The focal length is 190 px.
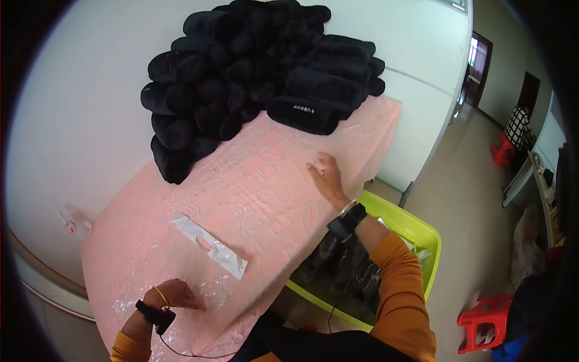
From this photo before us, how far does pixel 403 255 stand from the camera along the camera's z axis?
293mm

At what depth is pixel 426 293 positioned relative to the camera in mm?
510

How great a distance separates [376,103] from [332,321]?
1.210m

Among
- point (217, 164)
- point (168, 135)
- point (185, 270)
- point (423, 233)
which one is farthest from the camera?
point (423, 233)

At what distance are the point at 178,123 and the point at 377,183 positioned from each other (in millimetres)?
1400

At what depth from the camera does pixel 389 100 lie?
2.712 ft

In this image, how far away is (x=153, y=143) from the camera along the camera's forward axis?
623 millimetres

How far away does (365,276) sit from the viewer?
2.307 ft

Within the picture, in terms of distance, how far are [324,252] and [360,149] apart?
1.544 ft

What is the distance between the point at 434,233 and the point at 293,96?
895mm

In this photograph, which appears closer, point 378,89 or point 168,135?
point 168,135

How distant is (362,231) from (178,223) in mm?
506

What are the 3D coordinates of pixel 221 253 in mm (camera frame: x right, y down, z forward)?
(-168, 162, 426)

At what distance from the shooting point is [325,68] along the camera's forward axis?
0.661 m

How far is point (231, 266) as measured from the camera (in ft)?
1.318

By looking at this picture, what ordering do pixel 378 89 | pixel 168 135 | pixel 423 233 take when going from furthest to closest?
pixel 378 89 > pixel 423 233 > pixel 168 135

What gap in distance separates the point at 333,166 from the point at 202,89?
0.486m

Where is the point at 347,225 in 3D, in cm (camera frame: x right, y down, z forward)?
(12.9, 7.9, 38.4)

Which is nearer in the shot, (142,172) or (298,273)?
(142,172)

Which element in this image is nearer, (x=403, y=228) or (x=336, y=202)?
(x=336, y=202)

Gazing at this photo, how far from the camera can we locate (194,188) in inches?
22.48

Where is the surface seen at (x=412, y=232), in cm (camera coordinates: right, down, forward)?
(64.7, 22.5, 78.6)

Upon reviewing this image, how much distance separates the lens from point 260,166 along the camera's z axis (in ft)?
1.985
